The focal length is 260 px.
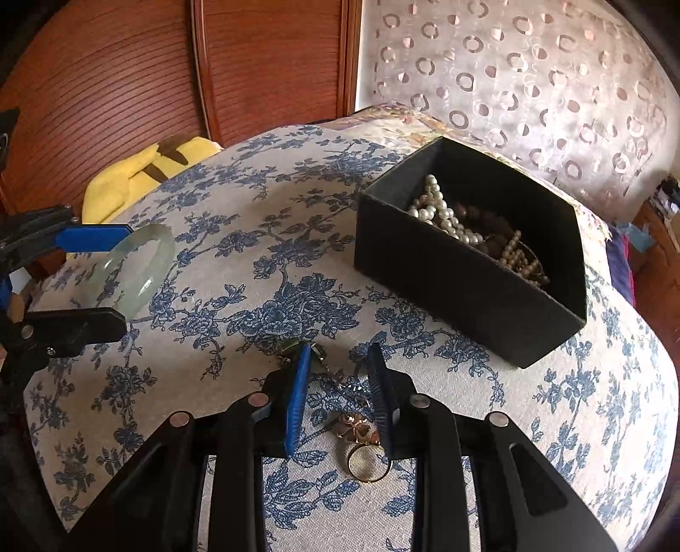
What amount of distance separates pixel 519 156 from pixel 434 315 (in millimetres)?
1996

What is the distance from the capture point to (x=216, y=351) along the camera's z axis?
0.13 m

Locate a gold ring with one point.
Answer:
[369,461]

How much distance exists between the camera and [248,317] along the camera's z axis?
0.14 meters

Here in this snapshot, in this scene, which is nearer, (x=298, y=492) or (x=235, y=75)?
(x=298, y=492)

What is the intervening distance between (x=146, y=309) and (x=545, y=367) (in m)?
0.26

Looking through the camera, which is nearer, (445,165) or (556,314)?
(556,314)

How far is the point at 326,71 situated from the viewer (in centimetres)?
86.9

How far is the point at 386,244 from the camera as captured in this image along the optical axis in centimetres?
13.0

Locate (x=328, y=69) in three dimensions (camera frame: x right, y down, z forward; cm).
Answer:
(-4.4, -97.1, 87.2)

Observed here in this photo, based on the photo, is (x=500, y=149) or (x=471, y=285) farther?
(x=500, y=149)

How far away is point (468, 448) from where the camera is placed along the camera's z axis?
0.06 m

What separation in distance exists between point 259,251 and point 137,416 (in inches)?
5.31

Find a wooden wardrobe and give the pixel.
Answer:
[170,64]

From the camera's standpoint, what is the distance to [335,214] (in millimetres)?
197

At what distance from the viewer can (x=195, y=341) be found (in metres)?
0.13

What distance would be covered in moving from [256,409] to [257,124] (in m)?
1.01

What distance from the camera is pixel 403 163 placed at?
0.14 metres

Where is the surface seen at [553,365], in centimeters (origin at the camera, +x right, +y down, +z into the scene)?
(14.0, 5.1, 12.2)
